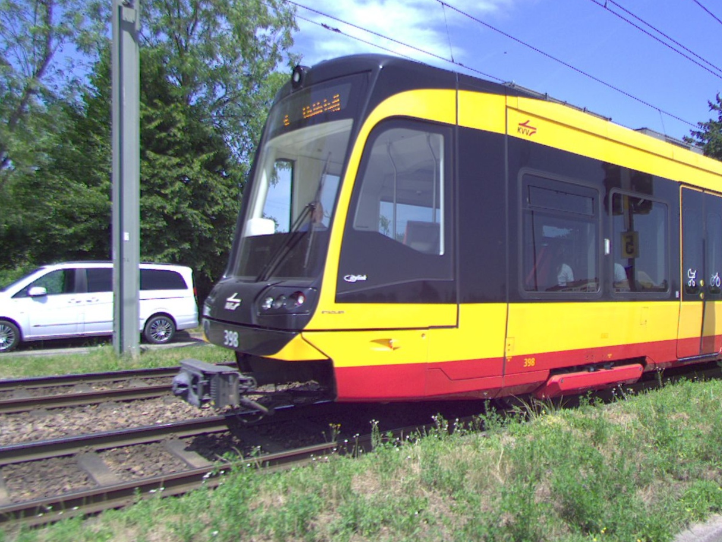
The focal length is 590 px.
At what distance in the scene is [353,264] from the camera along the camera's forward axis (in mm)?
4862

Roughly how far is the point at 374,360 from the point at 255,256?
1.33 m

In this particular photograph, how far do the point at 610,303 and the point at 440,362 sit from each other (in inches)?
106

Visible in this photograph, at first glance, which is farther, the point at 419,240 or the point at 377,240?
the point at 419,240

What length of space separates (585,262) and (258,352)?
400 centimetres

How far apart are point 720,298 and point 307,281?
7.00 metres

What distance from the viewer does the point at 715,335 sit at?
27.7ft

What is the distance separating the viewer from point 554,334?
6115 mm

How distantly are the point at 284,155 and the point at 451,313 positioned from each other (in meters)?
2.90

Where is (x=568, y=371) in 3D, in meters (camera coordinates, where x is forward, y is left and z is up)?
(6.45, -2.34, -1.08)

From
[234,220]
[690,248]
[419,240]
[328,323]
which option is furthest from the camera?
[690,248]

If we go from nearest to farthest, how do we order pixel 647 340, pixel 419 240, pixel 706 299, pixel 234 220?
1. pixel 419 240
2. pixel 234 220
3. pixel 647 340
4. pixel 706 299

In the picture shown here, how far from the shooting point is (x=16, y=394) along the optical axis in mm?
7945

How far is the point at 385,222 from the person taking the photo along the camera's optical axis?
6735 mm

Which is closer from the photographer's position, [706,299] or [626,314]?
[626,314]

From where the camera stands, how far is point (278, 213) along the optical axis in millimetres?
4989

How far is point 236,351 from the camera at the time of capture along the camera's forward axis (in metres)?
4.85

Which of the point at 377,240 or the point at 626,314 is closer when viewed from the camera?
the point at 377,240

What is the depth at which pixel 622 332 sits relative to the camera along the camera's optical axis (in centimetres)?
690

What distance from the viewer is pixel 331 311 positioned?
4833mm

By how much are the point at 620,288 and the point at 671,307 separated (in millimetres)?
1344

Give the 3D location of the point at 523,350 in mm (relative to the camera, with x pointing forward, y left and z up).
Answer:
(5829, -1638, -765)

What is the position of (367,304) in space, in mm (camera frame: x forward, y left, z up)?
(4942, -59, -273)
